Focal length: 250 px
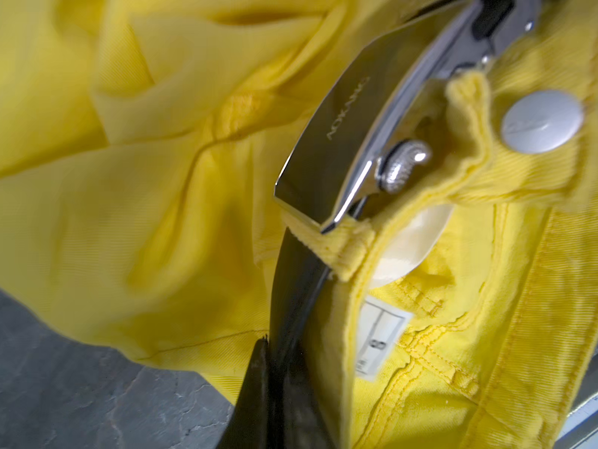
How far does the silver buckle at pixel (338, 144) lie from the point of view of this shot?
~7.7 centimeters
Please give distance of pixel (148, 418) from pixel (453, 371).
~22.1 centimeters
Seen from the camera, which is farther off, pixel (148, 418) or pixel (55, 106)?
pixel (148, 418)
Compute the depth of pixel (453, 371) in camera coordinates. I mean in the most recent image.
~16.9 centimeters
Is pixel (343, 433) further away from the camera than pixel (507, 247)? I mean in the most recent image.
no
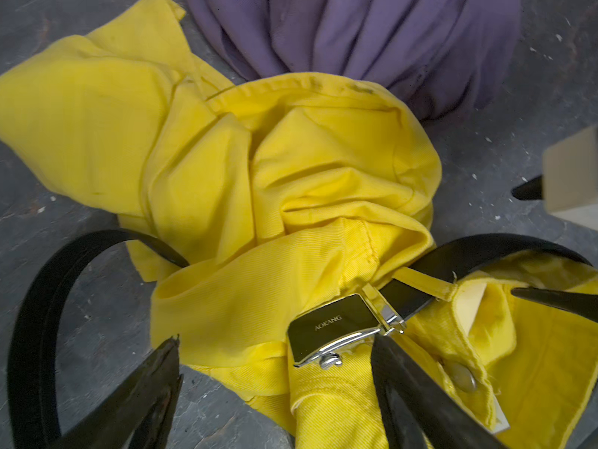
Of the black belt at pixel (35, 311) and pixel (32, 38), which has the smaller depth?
the black belt at pixel (35, 311)
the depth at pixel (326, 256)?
~18.6 centimeters
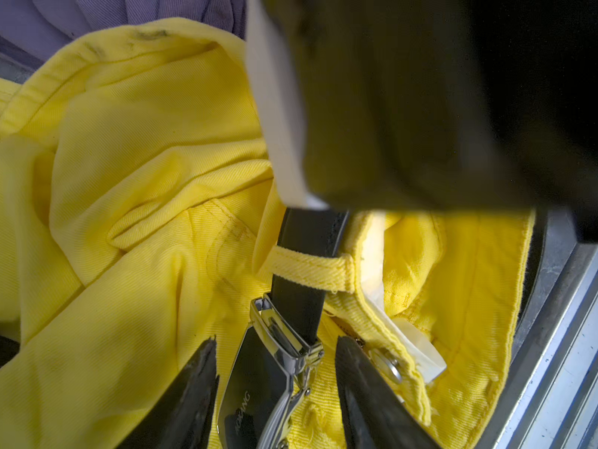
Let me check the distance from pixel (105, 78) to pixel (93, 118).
~3.2 centimeters
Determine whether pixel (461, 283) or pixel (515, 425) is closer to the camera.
pixel (461, 283)
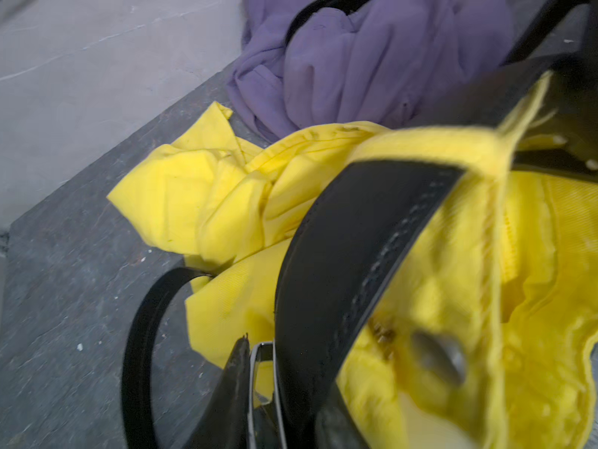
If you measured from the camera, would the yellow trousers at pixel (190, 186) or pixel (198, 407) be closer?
pixel (198, 407)
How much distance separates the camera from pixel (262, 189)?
~27.0 centimeters
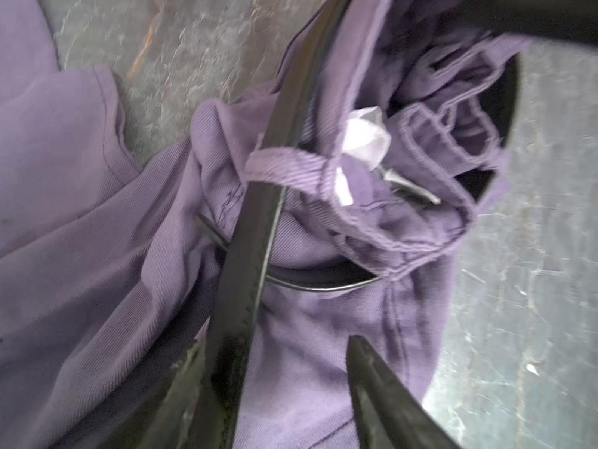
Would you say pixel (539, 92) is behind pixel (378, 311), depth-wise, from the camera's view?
yes
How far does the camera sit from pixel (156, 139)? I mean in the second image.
~21.5 centimeters
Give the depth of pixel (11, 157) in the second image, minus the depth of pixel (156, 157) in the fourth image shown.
-8.9 centimeters
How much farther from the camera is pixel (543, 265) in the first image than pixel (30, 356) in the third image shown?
4.0 centimeters
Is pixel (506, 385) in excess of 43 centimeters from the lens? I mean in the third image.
no
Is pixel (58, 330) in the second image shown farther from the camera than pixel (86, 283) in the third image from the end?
yes
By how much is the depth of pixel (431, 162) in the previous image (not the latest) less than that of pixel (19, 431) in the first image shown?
12.3 centimeters
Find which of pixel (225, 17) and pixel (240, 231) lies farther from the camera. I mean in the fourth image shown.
pixel (225, 17)
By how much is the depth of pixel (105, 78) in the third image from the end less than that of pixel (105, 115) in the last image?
3.4 centimeters
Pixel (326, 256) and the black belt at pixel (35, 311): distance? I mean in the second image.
~26.1 centimeters
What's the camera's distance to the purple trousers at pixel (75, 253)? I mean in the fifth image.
~15.6 centimeters
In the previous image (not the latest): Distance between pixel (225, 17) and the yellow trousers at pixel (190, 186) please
~33.6 centimeters
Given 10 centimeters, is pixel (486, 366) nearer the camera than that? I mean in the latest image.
no
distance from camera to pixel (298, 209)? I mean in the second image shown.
~20.2 centimeters
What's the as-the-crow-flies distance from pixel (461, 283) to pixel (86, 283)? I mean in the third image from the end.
~24.6 centimeters
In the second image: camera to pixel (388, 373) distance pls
~8.6 centimeters
